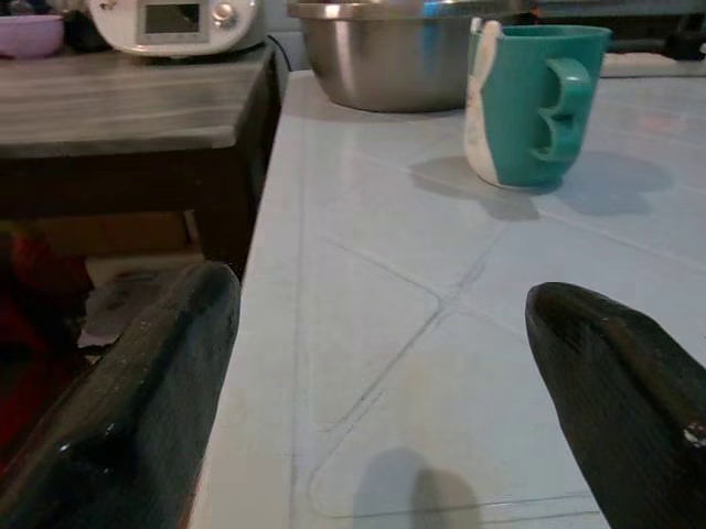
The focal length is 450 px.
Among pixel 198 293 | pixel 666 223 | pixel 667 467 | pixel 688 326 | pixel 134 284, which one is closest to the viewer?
pixel 667 467

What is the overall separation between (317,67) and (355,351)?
41.9cm

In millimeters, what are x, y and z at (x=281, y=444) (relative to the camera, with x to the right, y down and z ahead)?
(-24, 60, 148)

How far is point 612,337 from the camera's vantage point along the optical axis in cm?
7.3

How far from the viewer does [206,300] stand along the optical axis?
0.082 meters

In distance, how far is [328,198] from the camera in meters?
0.309

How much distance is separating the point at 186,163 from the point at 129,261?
2.201 ft

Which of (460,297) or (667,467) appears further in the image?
(460,297)

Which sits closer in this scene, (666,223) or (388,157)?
(666,223)

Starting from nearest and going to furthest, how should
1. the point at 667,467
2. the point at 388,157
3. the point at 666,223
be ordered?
the point at 667,467
the point at 666,223
the point at 388,157

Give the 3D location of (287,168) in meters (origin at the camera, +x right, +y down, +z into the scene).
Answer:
(-0.053, -0.078, 0.360)

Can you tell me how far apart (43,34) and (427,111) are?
2.570 feet

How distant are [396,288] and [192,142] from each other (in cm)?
31.9

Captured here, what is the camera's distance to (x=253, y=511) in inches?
5.10

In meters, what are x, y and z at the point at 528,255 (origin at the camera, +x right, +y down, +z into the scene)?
(0.095, -0.005, 0.242)

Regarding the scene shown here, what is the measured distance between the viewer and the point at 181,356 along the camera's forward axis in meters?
0.069

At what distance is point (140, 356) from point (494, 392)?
0.134 m

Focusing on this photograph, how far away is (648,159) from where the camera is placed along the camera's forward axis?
35.6cm

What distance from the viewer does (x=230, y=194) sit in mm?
491

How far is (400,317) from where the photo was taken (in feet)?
0.660

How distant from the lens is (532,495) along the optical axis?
0.435 feet

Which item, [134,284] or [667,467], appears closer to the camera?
[667,467]

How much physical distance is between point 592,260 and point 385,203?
13.0 centimetres
